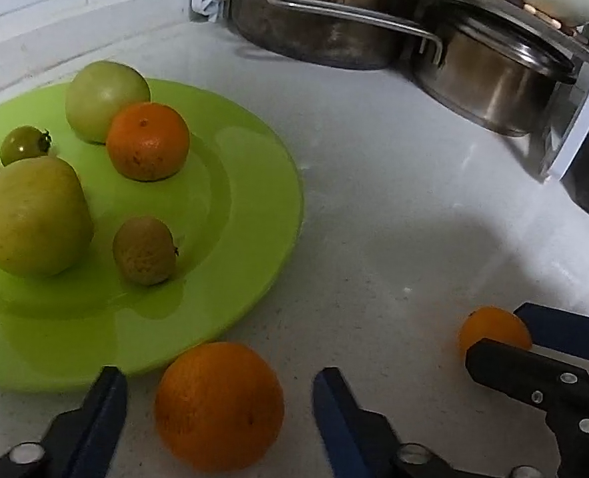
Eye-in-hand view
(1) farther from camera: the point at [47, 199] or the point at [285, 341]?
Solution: point at [285, 341]
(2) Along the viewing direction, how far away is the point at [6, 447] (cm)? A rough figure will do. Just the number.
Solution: 10
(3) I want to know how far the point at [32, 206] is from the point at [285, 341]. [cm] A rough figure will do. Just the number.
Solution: 11
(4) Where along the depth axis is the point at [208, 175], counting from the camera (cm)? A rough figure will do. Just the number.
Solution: 21
